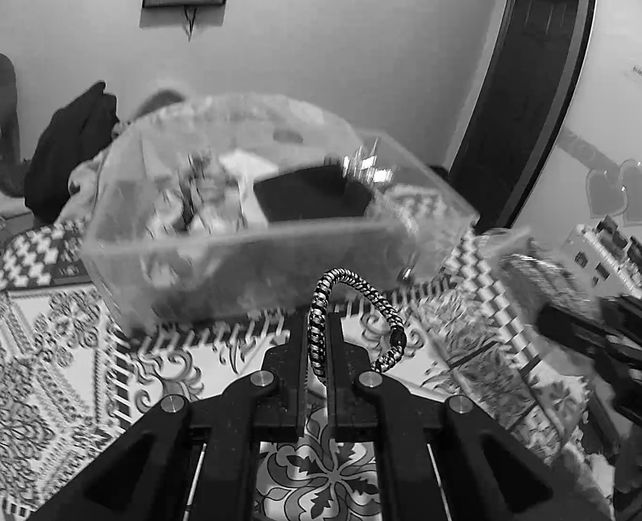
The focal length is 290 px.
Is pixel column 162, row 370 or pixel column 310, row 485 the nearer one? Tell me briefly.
Looks like pixel column 310, row 485.

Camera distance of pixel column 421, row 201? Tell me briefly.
25.2 centimeters.

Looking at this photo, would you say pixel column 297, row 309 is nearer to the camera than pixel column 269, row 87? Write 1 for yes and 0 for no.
1

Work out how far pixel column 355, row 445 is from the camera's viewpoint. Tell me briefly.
Somewhere near 13.9 centimeters.

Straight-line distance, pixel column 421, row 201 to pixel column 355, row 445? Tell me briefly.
approx 20.7 centimeters

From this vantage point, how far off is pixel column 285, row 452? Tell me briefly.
13.0 centimeters.

